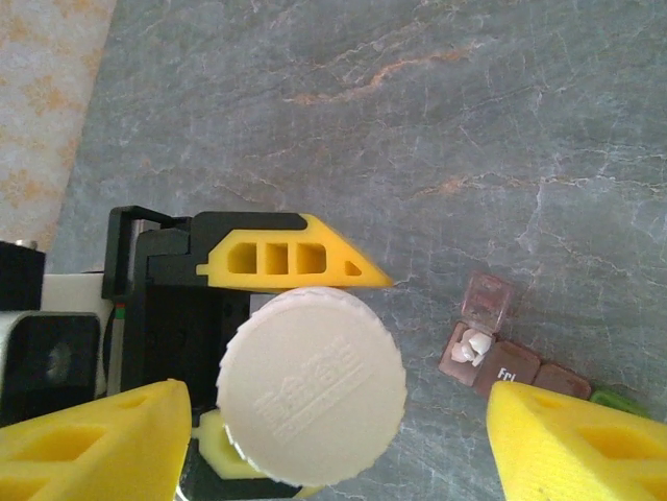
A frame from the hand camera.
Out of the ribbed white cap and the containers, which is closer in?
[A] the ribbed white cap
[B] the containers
A
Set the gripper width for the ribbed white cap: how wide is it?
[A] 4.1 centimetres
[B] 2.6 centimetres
A
